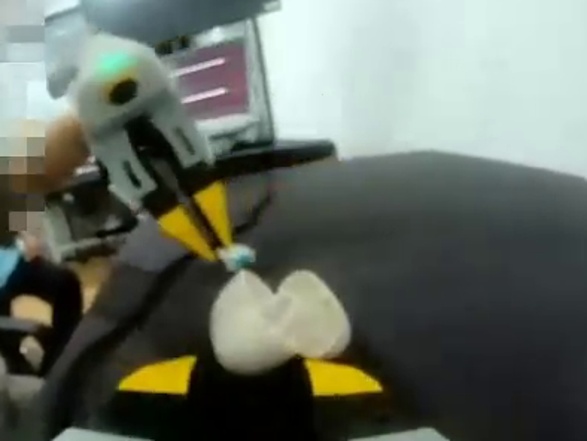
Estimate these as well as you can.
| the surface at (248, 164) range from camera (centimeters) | 131 |
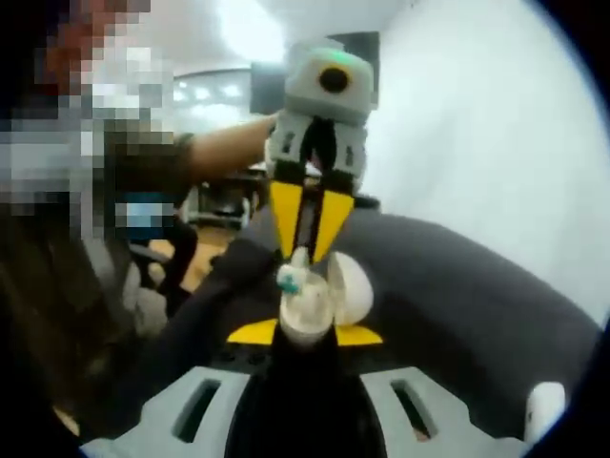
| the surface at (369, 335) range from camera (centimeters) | 9 |
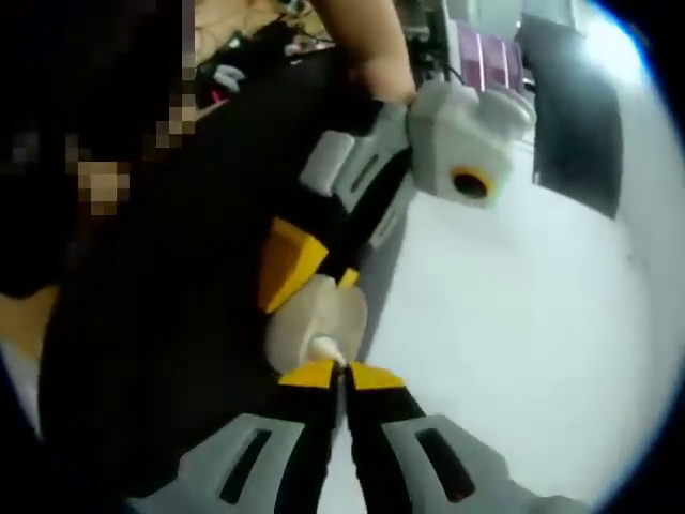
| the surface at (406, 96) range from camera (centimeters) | 10 |
